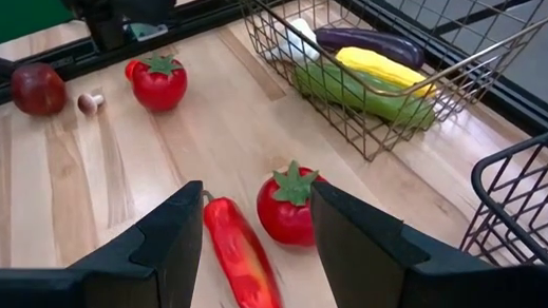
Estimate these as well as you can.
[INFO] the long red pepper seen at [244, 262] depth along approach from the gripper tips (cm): 12.8
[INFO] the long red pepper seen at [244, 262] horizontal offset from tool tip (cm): left 0.1
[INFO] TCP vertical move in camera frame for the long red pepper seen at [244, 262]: down
